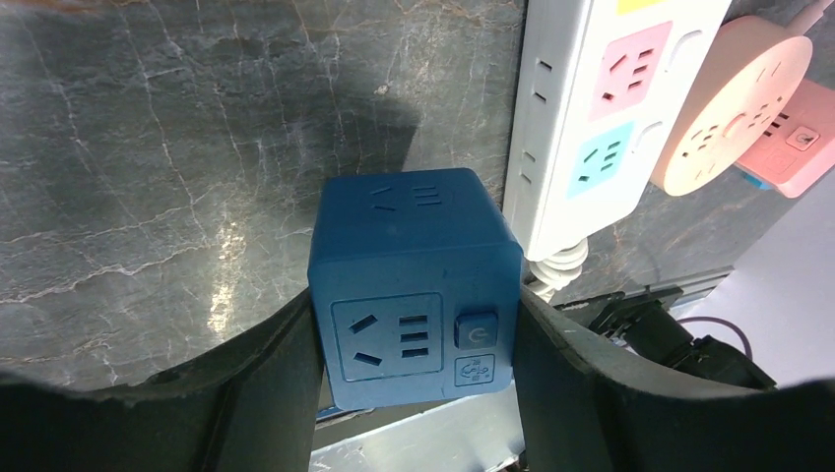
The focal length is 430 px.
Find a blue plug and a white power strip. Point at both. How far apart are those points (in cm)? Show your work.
Blue plug: pixel (416, 267), depth ≈ 11.1 cm
White power strip: pixel (599, 107), depth ≈ 16.5 cm
Difference across the image ≈ 9.1 cm
Depth difference = 16.5 − 11.1 = 5.4 cm
Distance = √(difference across the image² + depth difference²) = √(9.1² + 5.4²) = 10.6 cm
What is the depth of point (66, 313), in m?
0.14
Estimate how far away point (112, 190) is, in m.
0.12
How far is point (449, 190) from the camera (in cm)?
13.8
